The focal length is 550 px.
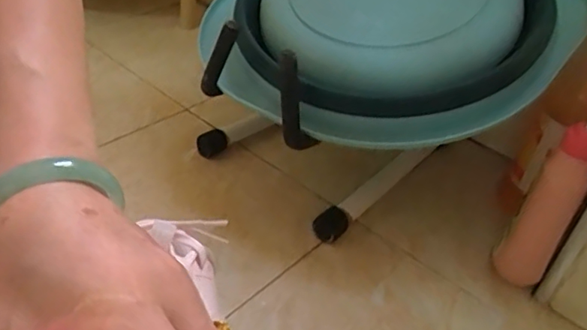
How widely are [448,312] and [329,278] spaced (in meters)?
0.123

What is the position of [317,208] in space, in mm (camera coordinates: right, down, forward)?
(27, 51, 663)

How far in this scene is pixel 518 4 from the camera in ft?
1.874

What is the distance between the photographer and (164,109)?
0.801 m

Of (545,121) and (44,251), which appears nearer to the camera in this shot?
(44,251)

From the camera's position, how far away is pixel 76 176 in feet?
0.755

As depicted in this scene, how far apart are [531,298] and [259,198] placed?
31.4 cm

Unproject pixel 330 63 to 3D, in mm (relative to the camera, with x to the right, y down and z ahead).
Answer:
(37, -102, 551)

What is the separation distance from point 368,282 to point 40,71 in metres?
0.422

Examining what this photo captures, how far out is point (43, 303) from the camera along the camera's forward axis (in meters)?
0.191

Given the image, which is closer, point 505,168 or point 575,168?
point 575,168

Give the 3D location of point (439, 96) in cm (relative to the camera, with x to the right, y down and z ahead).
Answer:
(13.4, -6.4, 51.5)

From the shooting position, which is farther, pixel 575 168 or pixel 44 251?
pixel 575 168

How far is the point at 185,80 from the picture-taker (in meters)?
0.847

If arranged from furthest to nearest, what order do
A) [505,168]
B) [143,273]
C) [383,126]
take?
[505,168]
[383,126]
[143,273]

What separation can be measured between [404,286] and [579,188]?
0.197m

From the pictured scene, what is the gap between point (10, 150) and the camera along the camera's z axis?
233mm

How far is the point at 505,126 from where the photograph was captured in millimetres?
790

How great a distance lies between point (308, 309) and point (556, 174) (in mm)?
280

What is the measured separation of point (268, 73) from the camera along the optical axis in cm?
56.2

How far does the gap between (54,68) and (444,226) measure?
0.531 metres

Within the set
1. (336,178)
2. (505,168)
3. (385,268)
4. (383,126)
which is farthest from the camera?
(505,168)

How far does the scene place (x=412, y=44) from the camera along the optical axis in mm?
548
